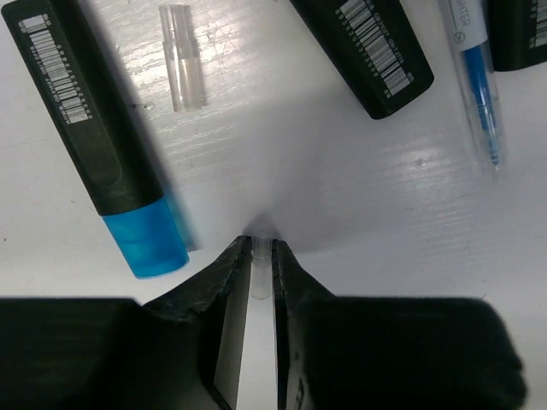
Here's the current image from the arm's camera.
From the camera's viewpoint, the farther of the surface at (157, 307) and the surface at (362, 64) is the surface at (362, 64).
The distance from the surface at (157, 307) to the surface at (362, 64) is 0.091 meters.
The depth at the surface at (506, 174) is 0.133 meters.
